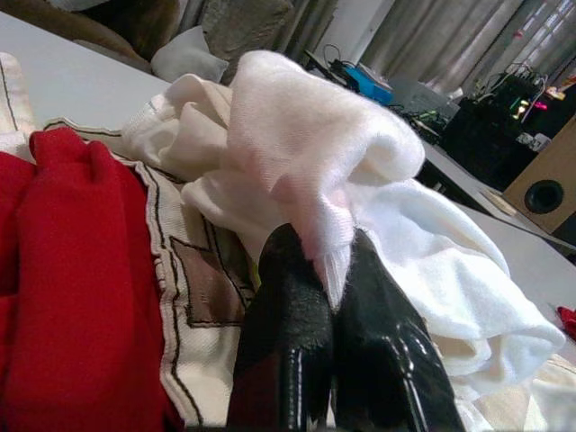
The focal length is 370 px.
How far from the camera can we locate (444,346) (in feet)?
0.524

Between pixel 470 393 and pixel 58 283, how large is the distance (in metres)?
0.189

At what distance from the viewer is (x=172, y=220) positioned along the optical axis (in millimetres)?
150

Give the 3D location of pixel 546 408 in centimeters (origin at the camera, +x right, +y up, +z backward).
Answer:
(19.3, -14.5, -27.7)

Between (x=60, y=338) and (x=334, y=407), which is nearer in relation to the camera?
(x=334, y=407)

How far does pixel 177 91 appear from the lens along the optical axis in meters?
0.214

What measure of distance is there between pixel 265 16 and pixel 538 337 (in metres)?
1.157

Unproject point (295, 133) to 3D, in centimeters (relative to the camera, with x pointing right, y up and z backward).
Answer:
(0.1, 1.8, -7.9)

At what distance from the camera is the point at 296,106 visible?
84 millimetres

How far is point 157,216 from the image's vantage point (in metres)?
0.148

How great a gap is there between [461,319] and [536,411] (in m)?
0.190

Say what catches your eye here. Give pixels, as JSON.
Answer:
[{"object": "white garment", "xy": [306, 153]}]

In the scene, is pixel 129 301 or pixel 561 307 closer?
pixel 129 301

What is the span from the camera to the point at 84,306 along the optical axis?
0.099 m

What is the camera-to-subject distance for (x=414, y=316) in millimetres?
63

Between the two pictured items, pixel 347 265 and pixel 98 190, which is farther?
pixel 98 190

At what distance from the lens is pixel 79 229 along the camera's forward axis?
0.374 ft

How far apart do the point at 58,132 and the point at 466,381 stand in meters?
0.224
